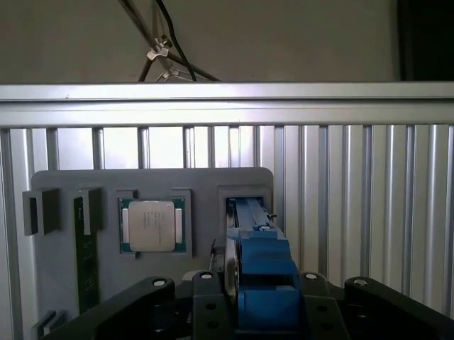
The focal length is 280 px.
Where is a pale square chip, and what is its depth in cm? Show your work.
Position in the image: (152, 217)
Opposite edges: (151, 201), (151, 251)
Span in pixels = 251 - 201 = 50 px
True span: about 4.2 cm
Distance from the camera = focal length * true span / span in pixels = 280 * 4.2 / 50 = 23.5 cm
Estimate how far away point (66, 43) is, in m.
1.007
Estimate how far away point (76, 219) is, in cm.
21.2
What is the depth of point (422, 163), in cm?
25.4
